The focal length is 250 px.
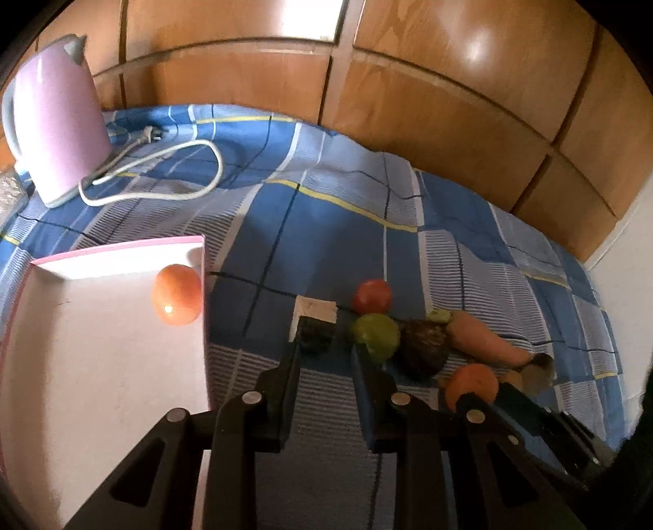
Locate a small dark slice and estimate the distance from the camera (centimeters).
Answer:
(317, 340), 13.9 centimeters

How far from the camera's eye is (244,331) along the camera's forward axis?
0.152 meters

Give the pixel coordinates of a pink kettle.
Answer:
(56, 127)

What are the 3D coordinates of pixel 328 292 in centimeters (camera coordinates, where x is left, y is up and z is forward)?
(-0.3, -0.6, 18.5)

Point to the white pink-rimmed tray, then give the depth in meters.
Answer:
[118, 253], 0.132 meters

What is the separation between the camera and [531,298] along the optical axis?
0.224 metres

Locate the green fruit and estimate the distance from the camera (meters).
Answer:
[376,332], 0.146 meters

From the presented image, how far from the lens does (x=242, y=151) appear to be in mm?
285

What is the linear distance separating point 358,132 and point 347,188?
0.498 feet

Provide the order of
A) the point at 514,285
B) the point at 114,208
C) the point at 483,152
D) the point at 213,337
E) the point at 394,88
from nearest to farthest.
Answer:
the point at 213,337 < the point at 114,208 < the point at 514,285 < the point at 394,88 < the point at 483,152

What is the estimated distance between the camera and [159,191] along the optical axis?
210 millimetres

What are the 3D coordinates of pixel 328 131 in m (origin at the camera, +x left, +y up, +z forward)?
(-0.007, 0.217, 0.309)

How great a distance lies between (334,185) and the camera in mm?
238

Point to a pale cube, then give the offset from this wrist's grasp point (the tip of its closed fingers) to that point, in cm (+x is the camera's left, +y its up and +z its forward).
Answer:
(314,312), offset (0.5, 1.9, 1.1)

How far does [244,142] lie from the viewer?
297mm

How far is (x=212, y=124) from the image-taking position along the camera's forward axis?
0.293 metres

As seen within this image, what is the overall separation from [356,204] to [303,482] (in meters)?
0.235

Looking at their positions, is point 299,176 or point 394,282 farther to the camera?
point 299,176

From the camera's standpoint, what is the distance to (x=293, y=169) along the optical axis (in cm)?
25.8

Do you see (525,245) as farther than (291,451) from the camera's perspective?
Yes

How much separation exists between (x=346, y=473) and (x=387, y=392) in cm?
7.4

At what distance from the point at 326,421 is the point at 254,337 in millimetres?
68
